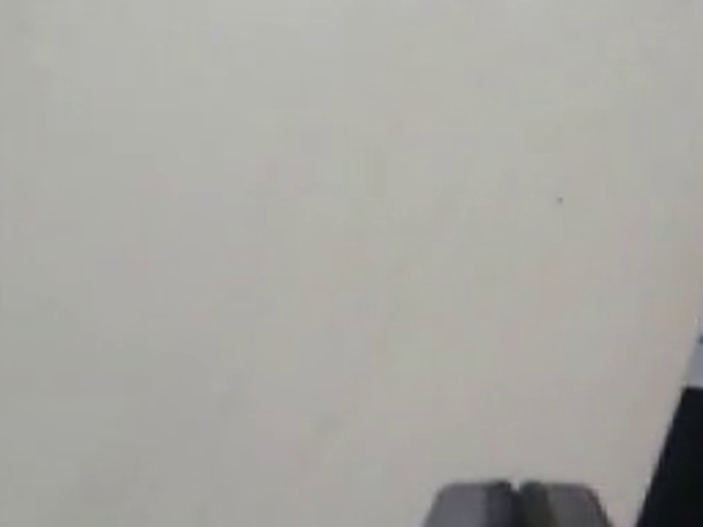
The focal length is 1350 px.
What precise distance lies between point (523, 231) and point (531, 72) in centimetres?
3.3

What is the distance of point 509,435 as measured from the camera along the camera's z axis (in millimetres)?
245

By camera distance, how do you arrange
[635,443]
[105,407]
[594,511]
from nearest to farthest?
[594,511], [105,407], [635,443]

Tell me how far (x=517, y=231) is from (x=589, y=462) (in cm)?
4.5

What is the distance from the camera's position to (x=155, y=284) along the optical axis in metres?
0.232

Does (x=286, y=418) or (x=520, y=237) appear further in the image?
(x=520, y=237)

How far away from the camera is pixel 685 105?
27.5 centimetres

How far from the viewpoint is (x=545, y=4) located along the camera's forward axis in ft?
0.889

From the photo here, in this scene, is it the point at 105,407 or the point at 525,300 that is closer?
the point at 105,407

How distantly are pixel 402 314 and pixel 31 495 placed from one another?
6.9 centimetres

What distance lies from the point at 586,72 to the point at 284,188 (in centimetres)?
7.0

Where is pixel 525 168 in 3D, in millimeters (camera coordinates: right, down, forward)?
(34, -18, 260)

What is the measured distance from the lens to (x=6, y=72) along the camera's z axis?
23.3cm

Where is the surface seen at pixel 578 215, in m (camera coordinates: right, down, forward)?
(0.044, -0.009, 0.261)

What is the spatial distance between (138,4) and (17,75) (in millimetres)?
25

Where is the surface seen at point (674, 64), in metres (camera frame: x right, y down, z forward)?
(0.068, -0.042, 0.277)

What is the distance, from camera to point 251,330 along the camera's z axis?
235 millimetres

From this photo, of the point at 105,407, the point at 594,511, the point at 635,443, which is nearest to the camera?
the point at 594,511

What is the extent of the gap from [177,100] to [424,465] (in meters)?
0.077

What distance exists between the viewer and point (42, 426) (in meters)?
0.221

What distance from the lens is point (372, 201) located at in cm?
24.8

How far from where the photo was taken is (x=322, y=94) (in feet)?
0.820
